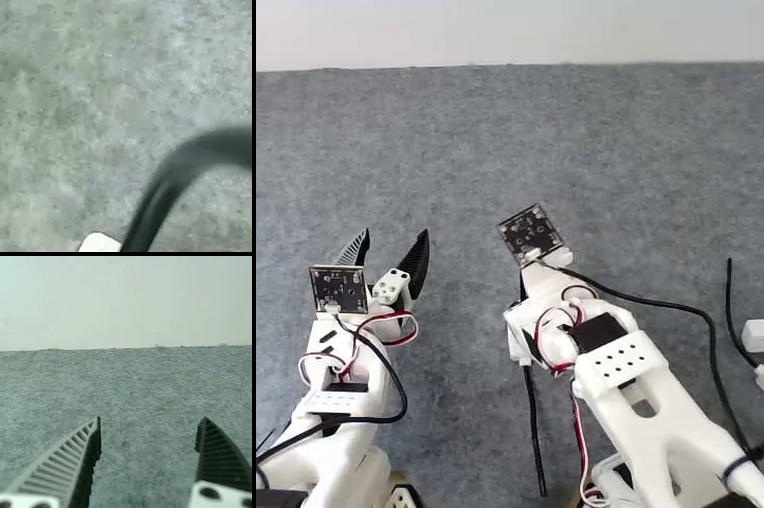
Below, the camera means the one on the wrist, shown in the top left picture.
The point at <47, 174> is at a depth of 0.167 metres.
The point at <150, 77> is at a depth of 0.174 metres.
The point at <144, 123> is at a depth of 0.171 metres.
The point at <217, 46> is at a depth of 0.176 metres.
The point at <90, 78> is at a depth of 0.173 metres.
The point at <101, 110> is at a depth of 0.171 metres.
